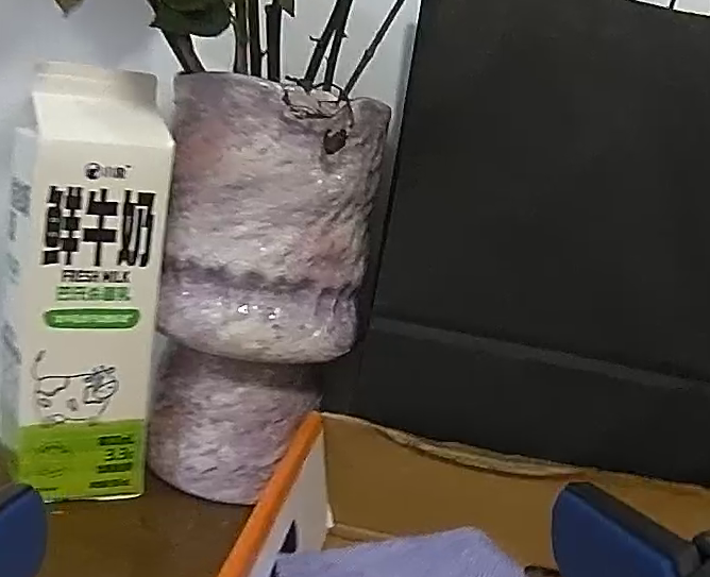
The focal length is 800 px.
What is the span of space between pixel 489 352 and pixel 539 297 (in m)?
0.040

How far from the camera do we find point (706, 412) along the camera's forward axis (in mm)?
416

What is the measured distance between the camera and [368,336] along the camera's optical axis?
428 millimetres

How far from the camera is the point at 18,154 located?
38.6cm

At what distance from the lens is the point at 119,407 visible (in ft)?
1.353

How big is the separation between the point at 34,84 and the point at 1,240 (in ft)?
0.692

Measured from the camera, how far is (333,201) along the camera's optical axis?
418mm

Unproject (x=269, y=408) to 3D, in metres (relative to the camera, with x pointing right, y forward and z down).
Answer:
(-0.048, 0.443, 0.068)

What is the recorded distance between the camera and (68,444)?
0.400 metres

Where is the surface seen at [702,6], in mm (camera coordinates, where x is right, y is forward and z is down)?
(245, 492, -195)

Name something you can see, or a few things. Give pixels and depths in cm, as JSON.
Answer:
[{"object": "milk carton", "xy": [81, 287], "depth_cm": 38.5}]

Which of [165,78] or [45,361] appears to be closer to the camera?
[45,361]

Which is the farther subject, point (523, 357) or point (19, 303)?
point (523, 357)

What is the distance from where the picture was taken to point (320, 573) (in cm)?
32.8

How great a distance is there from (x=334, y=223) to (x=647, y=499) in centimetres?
23.1

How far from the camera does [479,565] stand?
0.322 metres

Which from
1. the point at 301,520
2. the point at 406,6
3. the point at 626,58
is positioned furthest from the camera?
the point at 406,6

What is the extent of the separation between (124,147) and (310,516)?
0.681 feet
